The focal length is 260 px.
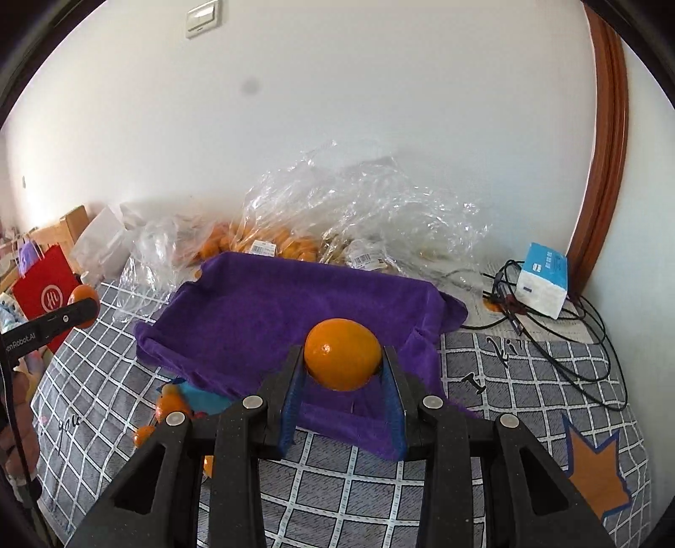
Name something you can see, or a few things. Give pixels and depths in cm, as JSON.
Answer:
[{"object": "blue-white box", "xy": [542, 278], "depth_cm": 30.6}, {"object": "smoother orange", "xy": [343, 353], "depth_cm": 10.2}]

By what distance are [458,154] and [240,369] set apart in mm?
459

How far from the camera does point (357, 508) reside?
0.514ft

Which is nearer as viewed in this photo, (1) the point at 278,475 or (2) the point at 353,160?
(1) the point at 278,475

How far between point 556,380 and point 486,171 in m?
0.35

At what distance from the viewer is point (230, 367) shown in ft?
0.87

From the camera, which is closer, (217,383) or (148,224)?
(217,383)

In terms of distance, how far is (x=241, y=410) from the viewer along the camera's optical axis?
6.9cm

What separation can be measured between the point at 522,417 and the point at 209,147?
669 millimetres

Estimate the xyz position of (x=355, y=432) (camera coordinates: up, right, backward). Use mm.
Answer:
(-123, 11, -196)

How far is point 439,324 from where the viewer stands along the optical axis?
27.9cm

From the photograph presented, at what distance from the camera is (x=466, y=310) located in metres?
0.31

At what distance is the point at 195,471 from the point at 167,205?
0.67 meters

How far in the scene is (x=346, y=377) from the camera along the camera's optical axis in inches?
4.02

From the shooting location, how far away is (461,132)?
346 mm

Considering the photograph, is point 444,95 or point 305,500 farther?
point 444,95

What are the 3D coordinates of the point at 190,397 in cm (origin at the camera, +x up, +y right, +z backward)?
(-12.3, -17.0, -23.5)

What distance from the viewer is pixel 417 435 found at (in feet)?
0.21
